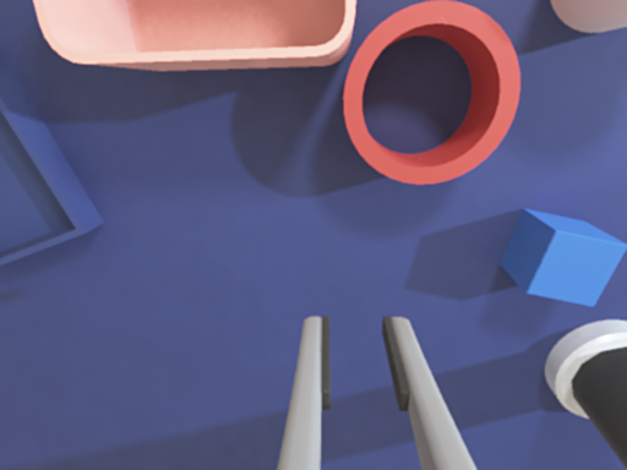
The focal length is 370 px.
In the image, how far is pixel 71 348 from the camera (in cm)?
35.7

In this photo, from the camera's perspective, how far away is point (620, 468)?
36.2 centimetres

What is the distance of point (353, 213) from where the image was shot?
287 mm

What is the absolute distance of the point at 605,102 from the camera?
24.7 centimetres

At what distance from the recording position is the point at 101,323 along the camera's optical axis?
0.34 meters

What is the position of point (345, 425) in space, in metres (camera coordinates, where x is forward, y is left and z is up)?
(0.368, -0.032, -0.188)

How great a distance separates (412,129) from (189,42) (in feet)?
0.53

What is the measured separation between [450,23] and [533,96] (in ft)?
0.31

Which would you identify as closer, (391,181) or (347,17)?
(347,17)

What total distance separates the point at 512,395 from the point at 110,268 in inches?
14.77

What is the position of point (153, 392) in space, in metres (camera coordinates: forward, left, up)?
(0.370, 0.158, -0.156)

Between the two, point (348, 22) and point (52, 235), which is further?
point (52, 235)

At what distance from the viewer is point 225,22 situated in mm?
243

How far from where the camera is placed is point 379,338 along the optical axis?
327mm

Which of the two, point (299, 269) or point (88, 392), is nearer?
point (299, 269)

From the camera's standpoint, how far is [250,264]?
310 mm

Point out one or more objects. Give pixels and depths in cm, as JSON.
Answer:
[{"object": "cube", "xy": [561, 257], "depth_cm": 23.9}]

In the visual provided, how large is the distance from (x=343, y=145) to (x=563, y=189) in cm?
16.2
